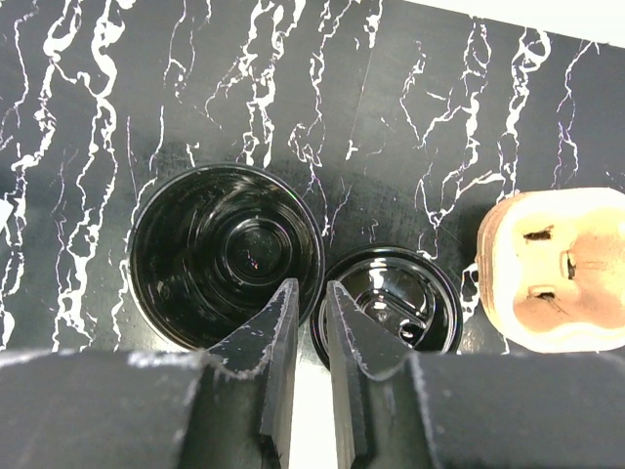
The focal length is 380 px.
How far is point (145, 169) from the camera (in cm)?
31.8
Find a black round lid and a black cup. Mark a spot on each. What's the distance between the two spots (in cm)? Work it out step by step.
Black round lid: at (400, 288), depth: about 23.6 cm
Black cup: at (227, 232), depth: about 24.7 cm
Difference in the image plane: about 11.5 cm
Depth difference = 24.7 - 23.6 = 1.1 cm
Straight-line distance = sqrt(difference in the image plane^2 + depth difference^2) = sqrt(11.5^2 + 1.1^2) = 11.6 cm
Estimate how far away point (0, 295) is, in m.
0.320
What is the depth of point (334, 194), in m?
0.316
